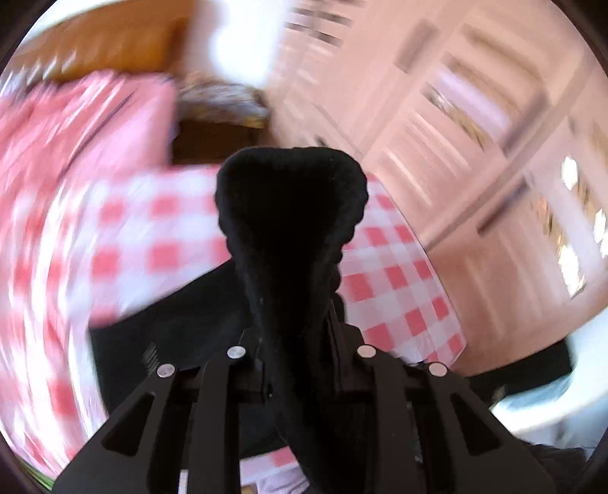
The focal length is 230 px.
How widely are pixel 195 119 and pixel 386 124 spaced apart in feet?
3.54

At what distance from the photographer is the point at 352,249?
0.47 metres

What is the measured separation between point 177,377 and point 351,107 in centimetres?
92.5

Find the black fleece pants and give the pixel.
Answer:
[290,213]

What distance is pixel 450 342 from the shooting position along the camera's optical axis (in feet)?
1.44

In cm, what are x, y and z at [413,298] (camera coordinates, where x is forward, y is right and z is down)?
(46.1, 23.7, 10.5)

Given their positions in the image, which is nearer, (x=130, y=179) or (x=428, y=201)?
(x=130, y=179)

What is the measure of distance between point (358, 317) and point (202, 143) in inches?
55.68

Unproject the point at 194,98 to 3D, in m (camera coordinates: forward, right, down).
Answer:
(0.999, -0.608, -0.842)

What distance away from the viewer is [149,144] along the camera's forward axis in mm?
602

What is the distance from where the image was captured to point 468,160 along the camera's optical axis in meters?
0.44

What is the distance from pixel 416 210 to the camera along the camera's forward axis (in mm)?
609

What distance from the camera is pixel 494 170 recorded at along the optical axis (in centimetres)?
38.4

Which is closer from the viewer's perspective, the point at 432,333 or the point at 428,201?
the point at 432,333

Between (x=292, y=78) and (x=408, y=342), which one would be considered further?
(x=292, y=78)

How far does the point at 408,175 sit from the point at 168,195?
0.62 m

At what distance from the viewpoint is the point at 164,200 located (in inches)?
14.36

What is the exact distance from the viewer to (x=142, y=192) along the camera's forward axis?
35.4 cm
